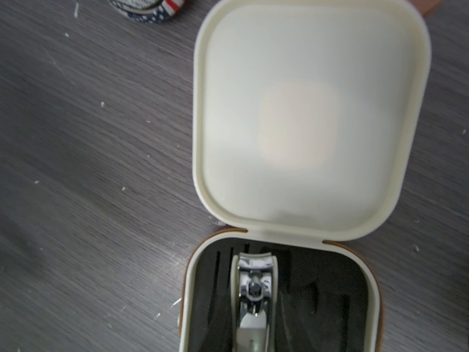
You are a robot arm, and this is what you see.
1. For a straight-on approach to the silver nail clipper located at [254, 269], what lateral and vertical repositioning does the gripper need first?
0.3 cm to the left, 2.6 cm up
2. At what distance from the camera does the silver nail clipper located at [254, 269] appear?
about 7.9 cm
